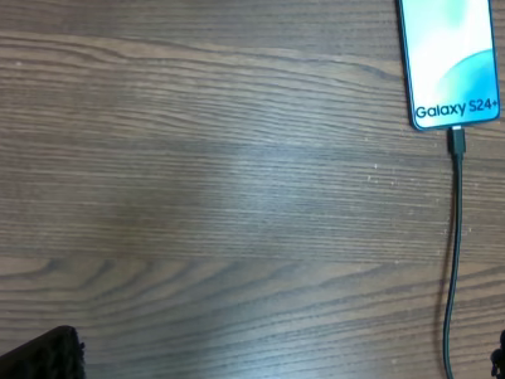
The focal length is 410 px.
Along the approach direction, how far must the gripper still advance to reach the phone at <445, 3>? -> 28.6 centimetres
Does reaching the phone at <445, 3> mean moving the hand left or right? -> right
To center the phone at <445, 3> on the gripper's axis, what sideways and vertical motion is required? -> right by 13.1 centimetres / up by 7.4 centimetres
